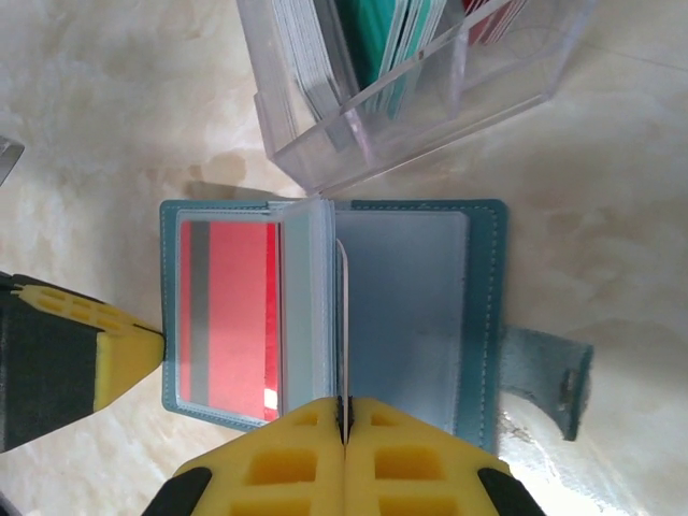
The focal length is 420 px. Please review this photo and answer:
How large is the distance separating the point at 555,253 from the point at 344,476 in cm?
10.2

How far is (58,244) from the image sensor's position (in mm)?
287

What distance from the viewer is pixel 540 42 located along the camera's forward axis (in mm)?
126

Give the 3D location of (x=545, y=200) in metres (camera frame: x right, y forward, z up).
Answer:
(0.063, 0.132, 0.019)

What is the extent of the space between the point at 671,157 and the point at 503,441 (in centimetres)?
9.9

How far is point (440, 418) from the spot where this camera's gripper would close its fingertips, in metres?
0.062

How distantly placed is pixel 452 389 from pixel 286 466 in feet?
0.276

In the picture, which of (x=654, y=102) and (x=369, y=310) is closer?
(x=654, y=102)

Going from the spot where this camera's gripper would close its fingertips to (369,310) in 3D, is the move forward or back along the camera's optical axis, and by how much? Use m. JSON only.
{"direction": "forward", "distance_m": 0.061}

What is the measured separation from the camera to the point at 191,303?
7.71 inches

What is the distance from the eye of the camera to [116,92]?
24.9 centimetres

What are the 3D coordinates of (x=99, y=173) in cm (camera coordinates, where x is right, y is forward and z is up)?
(-15.2, 26.0, 5.5)

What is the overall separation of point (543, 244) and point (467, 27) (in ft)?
0.237

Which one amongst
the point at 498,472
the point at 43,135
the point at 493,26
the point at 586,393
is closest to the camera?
the point at 498,472

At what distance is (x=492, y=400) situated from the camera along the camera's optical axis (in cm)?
13.8

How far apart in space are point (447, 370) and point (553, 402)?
33mm

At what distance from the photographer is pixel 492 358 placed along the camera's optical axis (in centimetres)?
13.7

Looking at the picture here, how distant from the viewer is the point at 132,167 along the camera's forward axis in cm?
24.2

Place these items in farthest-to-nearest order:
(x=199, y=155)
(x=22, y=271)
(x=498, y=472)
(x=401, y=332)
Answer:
(x=22, y=271), (x=199, y=155), (x=401, y=332), (x=498, y=472)

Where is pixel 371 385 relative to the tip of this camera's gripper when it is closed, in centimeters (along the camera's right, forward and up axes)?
(0.9, 6.1, -1.0)

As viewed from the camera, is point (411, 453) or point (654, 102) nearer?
point (411, 453)

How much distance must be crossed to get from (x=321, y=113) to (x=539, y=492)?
136 millimetres

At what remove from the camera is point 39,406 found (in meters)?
0.164

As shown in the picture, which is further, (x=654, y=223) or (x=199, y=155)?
(x=199, y=155)

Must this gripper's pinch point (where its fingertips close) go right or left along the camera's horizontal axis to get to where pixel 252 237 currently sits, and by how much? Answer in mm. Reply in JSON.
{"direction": "left", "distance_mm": 39}

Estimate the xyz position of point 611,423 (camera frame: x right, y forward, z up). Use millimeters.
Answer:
(79, 124, -48)

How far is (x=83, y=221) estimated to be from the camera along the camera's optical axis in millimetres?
271
